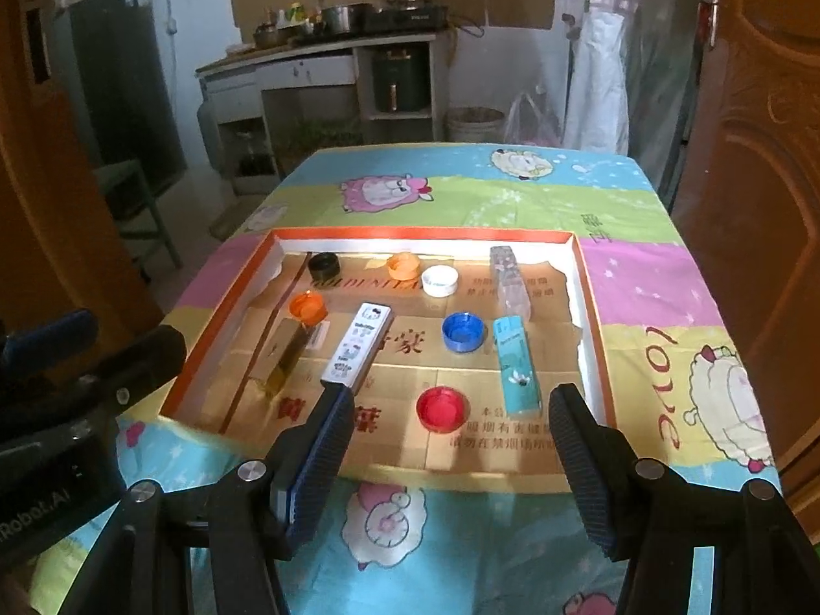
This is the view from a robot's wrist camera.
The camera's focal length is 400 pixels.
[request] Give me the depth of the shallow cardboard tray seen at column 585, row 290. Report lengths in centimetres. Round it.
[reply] Close to 30 centimetres.
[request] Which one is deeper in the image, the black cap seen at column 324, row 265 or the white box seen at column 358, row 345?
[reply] That would be the black cap.
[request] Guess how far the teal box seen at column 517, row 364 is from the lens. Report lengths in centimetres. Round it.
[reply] Roughly 27 centimetres from the viewpoint.
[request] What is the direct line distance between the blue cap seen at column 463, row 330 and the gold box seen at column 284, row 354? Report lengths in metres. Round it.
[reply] Around 0.13 metres, point to point.
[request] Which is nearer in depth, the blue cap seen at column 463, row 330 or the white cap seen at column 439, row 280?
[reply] The closer one is the blue cap.
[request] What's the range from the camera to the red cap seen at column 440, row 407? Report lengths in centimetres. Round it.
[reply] About 25 centimetres.
